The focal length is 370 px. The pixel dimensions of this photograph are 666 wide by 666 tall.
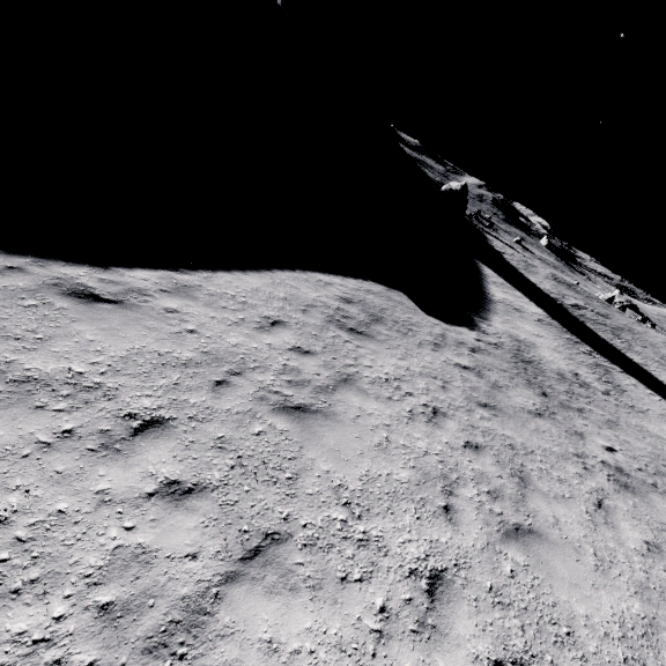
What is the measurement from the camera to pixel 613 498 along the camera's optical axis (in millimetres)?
8457

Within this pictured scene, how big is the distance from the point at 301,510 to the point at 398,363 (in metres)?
5.46

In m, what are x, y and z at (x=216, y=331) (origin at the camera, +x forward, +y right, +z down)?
(7.32, -2.27, -0.03)

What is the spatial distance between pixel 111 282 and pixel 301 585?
6.34 meters

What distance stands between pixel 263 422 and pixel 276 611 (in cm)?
254

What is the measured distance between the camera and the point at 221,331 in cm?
739

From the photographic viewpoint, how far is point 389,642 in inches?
149

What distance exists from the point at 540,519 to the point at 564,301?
1162 inches

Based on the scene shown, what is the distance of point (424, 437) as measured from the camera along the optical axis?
23.5 feet

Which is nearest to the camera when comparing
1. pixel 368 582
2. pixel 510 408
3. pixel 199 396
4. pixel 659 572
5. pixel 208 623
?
pixel 208 623

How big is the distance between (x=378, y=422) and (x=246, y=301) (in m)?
4.28

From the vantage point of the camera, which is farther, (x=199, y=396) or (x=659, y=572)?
(x=659, y=572)

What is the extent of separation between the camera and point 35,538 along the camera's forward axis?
3458mm

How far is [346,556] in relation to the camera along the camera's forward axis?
4.43 metres

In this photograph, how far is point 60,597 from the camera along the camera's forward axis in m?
3.18

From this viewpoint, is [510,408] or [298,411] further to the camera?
[510,408]

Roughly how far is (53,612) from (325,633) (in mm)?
2381

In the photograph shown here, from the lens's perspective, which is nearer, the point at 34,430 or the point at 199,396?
the point at 34,430

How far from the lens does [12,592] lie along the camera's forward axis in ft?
10.2

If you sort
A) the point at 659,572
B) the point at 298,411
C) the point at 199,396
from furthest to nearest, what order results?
the point at 659,572, the point at 298,411, the point at 199,396

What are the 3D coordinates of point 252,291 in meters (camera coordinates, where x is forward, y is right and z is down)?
(9.47, -2.03, -1.03)

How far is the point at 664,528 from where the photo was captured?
27.1ft

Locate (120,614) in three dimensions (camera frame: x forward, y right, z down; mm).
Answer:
(3220, -1821, 2425)
